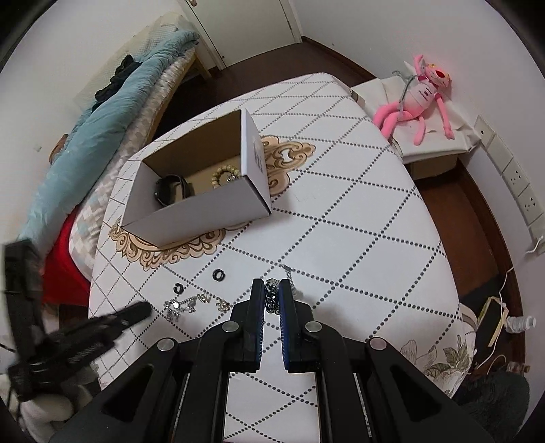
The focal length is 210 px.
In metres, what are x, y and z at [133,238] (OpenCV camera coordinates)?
(-0.232, 0.011, 0.301)

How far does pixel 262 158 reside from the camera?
245 millimetres

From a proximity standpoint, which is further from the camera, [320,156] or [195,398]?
[320,156]

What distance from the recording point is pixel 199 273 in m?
0.230

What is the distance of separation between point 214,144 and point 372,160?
0.206 meters

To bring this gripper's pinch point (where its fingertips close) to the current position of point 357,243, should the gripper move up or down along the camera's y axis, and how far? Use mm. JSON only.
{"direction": "up", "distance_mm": 25}

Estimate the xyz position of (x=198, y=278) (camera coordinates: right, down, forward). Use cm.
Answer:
(-8.4, 5.3, 22.8)

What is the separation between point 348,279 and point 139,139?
2.441ft

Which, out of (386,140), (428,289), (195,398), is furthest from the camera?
(386,140)

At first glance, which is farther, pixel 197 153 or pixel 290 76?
pixel 290 76

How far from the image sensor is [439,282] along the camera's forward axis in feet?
0.472

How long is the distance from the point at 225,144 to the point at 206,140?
0.091ft

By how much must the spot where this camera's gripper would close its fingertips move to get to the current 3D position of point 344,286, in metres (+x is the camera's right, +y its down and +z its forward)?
(0.064, 0.012, 0.047)

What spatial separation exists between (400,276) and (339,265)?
60 mm

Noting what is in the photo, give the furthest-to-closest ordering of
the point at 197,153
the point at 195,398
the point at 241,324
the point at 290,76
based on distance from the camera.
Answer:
the point at 290,76 → the point at 197,153 → the point at 241,324 → the point at 195,398

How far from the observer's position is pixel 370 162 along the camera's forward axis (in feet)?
0.710

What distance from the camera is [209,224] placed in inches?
9.13

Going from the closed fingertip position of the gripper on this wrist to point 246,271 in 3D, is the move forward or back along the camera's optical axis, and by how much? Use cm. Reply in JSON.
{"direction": "forward", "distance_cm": 8.4}

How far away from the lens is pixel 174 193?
302 mm

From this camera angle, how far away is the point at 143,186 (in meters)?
0.260

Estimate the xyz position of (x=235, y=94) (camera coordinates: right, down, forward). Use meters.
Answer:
(-0.260, -1.005, 1.287)

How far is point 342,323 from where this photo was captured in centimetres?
16.4

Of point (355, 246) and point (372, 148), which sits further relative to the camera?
point (372, 148)

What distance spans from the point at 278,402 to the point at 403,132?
701 mm

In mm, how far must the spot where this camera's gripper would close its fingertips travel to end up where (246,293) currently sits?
83

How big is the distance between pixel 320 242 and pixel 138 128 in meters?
0.752

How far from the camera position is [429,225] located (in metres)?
0.167
